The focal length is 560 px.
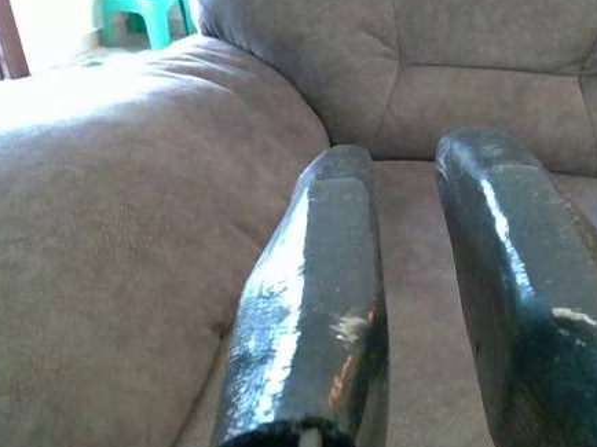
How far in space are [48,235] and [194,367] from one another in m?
0.13

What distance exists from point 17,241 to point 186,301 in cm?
11.1

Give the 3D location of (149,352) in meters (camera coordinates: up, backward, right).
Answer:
(-0.077, -0.355, -0.090)

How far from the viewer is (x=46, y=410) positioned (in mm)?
307

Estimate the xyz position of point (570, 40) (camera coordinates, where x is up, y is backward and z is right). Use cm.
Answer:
(22.3, -63.8, 33.2)

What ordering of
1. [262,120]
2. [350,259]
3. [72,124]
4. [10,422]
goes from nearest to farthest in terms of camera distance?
1. [350,259]
2. [10,422]
3. [72,124]
4. [262,120]

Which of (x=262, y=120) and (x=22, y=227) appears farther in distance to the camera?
(x=262, y=120)

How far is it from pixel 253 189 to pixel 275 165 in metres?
0.06

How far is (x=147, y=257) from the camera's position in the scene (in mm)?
386

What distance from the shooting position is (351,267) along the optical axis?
0.06 meters

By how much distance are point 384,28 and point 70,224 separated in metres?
0.46

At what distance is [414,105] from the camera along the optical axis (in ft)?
2.23

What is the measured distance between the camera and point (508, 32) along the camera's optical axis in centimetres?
64.6

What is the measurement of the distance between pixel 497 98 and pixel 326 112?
0.21m

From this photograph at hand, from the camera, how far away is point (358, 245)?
6.4 centimetres

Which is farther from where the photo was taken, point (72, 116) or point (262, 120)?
point (262, 120)

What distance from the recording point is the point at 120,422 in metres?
0.33

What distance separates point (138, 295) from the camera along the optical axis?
0.37 meters

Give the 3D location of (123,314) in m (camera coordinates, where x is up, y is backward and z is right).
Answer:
(-0.054, -0.353, -0.106)

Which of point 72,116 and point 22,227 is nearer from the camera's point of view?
point 22,227

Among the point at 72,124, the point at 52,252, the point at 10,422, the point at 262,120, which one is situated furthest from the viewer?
the point at 262,120

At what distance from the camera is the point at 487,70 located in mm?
659

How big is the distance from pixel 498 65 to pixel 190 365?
509 millimetres
